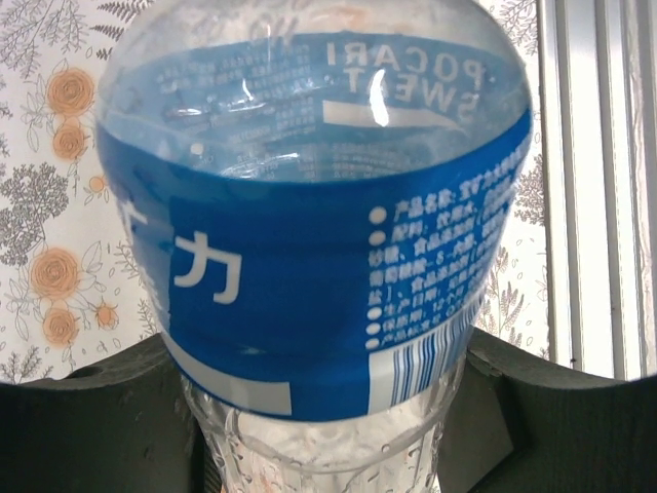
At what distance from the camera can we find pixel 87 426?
3.7 centimetres

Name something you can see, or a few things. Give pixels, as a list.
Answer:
- blue-label bottle [319,258]

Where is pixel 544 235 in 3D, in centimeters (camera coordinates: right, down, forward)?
(16.4, -0.9, 29.7)

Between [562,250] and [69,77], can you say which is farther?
[69,77]

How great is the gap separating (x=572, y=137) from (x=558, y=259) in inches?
3.66

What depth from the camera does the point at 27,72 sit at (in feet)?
1.073

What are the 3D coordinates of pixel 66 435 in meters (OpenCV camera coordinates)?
(-0.022, 0.016, 0.035)

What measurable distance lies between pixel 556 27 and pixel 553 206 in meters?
0.139

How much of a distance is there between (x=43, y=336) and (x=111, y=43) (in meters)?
0.241

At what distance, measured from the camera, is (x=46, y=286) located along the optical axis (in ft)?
1.034

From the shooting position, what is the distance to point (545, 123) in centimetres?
30.2

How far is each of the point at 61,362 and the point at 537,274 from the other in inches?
14.58

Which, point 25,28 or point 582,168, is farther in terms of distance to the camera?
point 25,28

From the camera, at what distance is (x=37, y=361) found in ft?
1.024

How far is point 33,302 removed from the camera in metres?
0.315

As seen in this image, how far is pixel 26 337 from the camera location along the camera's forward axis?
314 mm

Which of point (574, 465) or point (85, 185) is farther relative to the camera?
point (85, 185)

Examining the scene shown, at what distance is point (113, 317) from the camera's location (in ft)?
1.020
